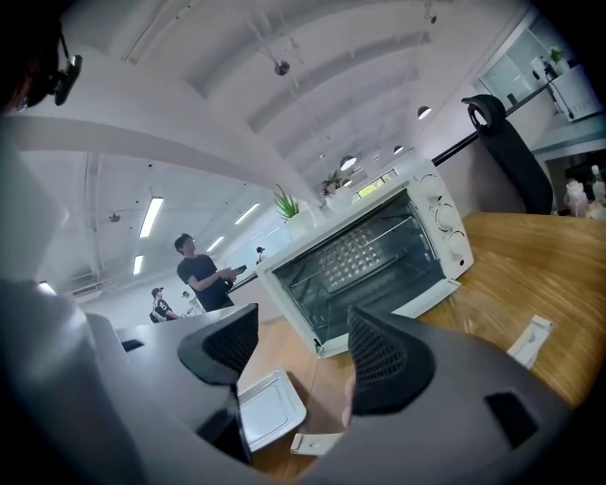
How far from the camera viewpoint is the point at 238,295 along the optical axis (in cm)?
73.0

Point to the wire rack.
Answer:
(365, 251)

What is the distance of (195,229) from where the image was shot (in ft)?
15.411

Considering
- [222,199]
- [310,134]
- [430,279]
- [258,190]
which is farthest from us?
[258,190]

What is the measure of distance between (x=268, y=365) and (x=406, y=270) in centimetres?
50.5

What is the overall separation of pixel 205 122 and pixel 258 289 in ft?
6.491

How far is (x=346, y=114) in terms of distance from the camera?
3330mm

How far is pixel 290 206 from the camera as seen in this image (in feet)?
1.035

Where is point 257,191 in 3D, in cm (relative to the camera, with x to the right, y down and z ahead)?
(-172.7, -173.4, 512.6)

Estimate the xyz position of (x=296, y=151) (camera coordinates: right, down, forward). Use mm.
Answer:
(-187, -2648, 3986)

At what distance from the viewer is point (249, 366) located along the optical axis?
37.8 centimetres

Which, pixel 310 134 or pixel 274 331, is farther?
pixel 310 134

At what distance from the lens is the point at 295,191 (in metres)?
3.486

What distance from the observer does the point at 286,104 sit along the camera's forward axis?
2.344 m

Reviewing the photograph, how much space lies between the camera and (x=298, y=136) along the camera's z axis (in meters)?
3.468

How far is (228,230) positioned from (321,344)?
613.6cm

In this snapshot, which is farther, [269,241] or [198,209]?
[269,241]

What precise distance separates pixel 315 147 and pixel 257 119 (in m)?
2.344
